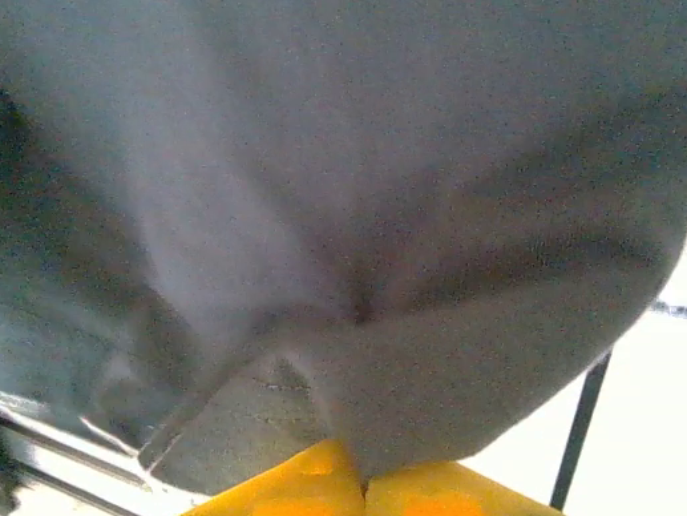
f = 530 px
The spot at (375, 55) sits 118 mm from the camera.
The spot at (634, 48) lies at roughly 98 mm from the camera.
Looking through the camera, the spot at (122, 17) is about 142 mm away.
The scene depth at the spot at (84, 137) is 169 mm.
The t-shirt at (327, 148) has a depth from the camera of 130 mm.
Going straight from the t-shirt at (327, 148) to the spot at (122, 17) covers 68 mm.
